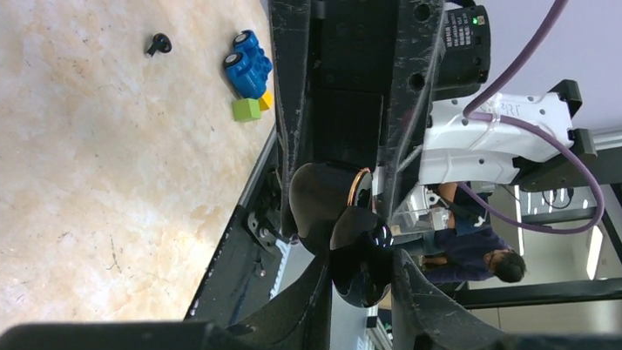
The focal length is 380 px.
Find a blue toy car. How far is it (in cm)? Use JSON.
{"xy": [247, 65], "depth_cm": 48.4}
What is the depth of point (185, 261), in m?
0.374
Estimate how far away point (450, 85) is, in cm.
28.4
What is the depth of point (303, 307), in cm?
8.9
